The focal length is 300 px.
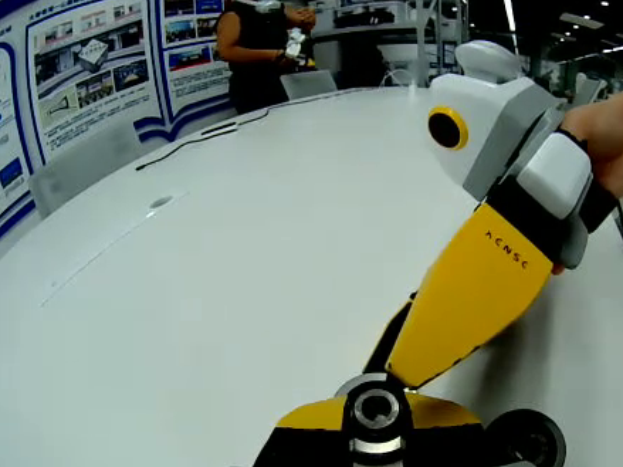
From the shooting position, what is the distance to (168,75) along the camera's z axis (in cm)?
182.5

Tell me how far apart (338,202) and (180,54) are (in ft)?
7.422

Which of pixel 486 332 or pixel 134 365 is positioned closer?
pixel 486 332

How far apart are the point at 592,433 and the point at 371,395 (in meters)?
0.122

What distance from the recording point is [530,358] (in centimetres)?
12.5

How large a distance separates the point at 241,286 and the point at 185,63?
2328mm

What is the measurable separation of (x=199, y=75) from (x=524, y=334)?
251.7 cm

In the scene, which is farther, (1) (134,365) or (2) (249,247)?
(2) (249,247)

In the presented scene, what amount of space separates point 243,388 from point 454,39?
11.978 feet

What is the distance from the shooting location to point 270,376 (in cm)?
15.5

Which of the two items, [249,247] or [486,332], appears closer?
[486,332]

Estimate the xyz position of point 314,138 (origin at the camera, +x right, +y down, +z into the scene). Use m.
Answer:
(0.001, -0.193, 0.593)

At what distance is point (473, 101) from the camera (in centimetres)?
12.6

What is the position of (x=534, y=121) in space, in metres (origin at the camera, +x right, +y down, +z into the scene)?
(0.104, -0.059, 0.110)

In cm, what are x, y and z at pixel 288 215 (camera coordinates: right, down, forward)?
(-2.4, -1.9, 31.5)

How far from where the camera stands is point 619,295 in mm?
135

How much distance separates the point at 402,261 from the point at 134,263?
0.278m

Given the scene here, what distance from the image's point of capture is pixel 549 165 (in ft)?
0.235

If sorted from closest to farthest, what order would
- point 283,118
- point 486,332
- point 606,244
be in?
point 486,332 < point 606,244 < point 283,118

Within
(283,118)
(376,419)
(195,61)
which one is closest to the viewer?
(376,419)

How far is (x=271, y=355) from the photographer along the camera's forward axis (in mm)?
167

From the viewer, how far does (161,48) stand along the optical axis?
1.684 meters

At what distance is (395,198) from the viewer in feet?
1.026
